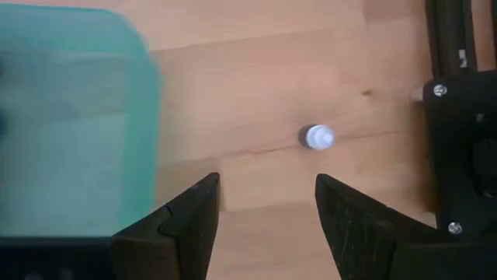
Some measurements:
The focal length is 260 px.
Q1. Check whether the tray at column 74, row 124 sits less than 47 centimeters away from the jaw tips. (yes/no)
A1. yes

